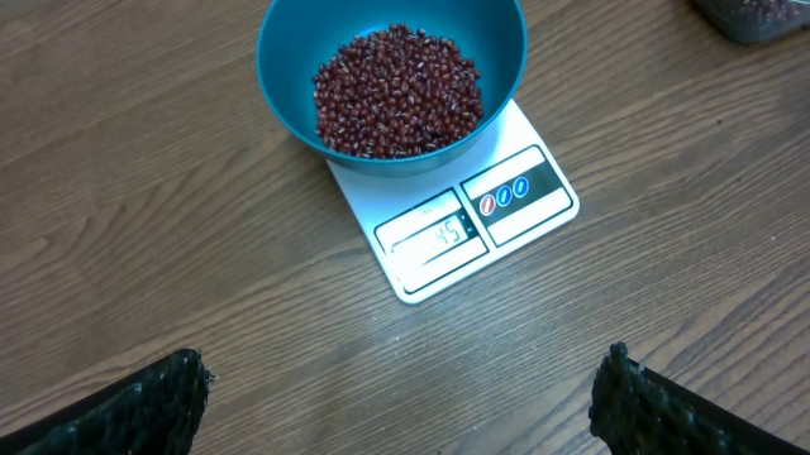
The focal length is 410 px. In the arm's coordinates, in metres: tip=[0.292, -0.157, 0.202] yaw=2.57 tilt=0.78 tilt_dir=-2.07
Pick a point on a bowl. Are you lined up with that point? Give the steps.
Bowl: pixel (285, 63)
Going straight down, the gripper lands at: (423, 367)
Error right in the picture ~ -0.093 m
Error up in the picture ~ 0.196 m
Picture right, in the arm's axes = (cos(yaw), sin(yaw)) = (cos(2.57), sin(2.57)) = (-0.841, 0.541)
Picture up, in the arm's axes = (-sin(yaw), cos(yaw)) = (-0.541, -0.841)
Move = error right * picture right + error up * picture up = -0.093 * (-0.841, 0.541) + 0.196 * (-0.541, -0.841) = (-0.028, -0.215) m
New position = tip + move = (0.292, -0.157) + (-0.028, -0.215) = (0.264, -0.372) m
Distance to move = sqrt((-0.028)**2 + (-0.215)**2) = 0.217 m
Lined up (within 0.02 m)? 0.217 >= 0.02, so no
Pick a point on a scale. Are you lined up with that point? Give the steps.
Scale: pixel (506, 204)
Going straight down, the gripper lands at: (423, 367)
Error right in the picture ~ 0.062 m
Error up in the picture ~ 0.116 m
Picture right, in the arm's axes = (cos(yaw), sin(yaw)) = (cos(2.57), sin(2.57)) = (-0.841, 0.541)
Picture up, in the arm's axes = (-sin(yaw), cos(yaw)) = (-0.541, -0.841)
Move = error right * picture right + error up * picture up = 0.062 * (-0.841, 0.541) + 0.116 * (-0.541, -0.841) = (-0.115, -0.064) m
New position = tip + move = (0.292, -0.157) + (-0.115, -0.064) = (0.177, -0.221) m
Distance to move = sqrt((-0.115)**2 + (-0.064)**2) = 0.132 m
Lined up (within 0.02 m)? 0.132 >= 0.02, so no
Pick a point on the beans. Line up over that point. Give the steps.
Beans: pixel (399, 89)
Going straight down, the gripper lands at: (423, 367)
Error right in the picture ~ -0.016 m
Error up in the picture ~ 0.189 m
Picture right, in the arm's axes = (cos(yaw), sin(yaw)) = (cos(2.57), sin(2.57)) = (-0.841, 0.541)
Picture up, in the arm's axes = (-sin(yaw), cos(yaw)) = (-0.541, -0.841)
Move = error right * picture right + error up * picture up = -0.016 * (-0.841, 0.541) + 0.189 * (-0.541, -0.841) = (-0.089, -0.168) m
New position = tip + move = (0.292, -0.157) + (-0.089, -0.168) = (0.203, -0.325) m
Distance to move = sqrt((-0.089)**2 + (-0.168)**2) = 0.190 m
Already lined up (within 0.02 m)? 0.190 >= 0.02, so no
